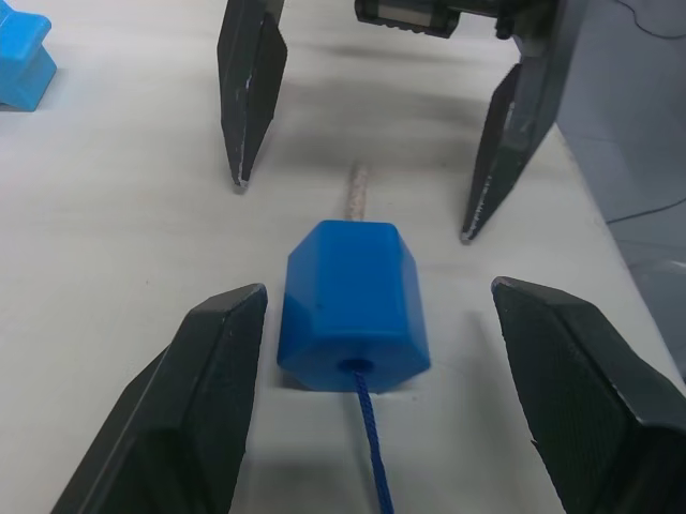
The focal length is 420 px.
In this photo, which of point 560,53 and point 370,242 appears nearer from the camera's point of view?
point 370,242

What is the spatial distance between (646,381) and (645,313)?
79mm

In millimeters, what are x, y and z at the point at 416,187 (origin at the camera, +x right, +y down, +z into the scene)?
(25, -23, 143)

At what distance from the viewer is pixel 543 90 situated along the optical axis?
0.376 ft

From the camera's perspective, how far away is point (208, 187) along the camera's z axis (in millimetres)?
134

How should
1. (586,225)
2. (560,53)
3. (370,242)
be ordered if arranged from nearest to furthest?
(370,242)
(560,53)
(586,225)

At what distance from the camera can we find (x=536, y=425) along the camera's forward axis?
0.077 meters

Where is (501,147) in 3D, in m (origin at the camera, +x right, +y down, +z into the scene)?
(0.044, -0.031, 0.118)

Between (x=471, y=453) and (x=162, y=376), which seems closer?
(x=162, y=376)

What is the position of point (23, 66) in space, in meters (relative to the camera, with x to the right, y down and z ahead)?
(-0.105, -0.062, 0.137)

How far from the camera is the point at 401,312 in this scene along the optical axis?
3.43 inches

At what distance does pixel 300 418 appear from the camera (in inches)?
3.86

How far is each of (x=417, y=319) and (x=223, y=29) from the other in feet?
0.337

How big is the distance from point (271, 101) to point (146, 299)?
0.246 feet

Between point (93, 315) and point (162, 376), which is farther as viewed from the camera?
point (93, 315)

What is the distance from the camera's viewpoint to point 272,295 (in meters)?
0.113

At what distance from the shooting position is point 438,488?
0.293 ft

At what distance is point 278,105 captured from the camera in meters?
0.163

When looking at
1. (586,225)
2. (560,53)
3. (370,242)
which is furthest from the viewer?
(586,225)

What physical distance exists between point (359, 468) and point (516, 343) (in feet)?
0.142

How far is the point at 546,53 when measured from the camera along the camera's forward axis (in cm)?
11.3

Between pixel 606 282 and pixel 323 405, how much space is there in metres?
0.094

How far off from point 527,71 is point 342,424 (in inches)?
4.23
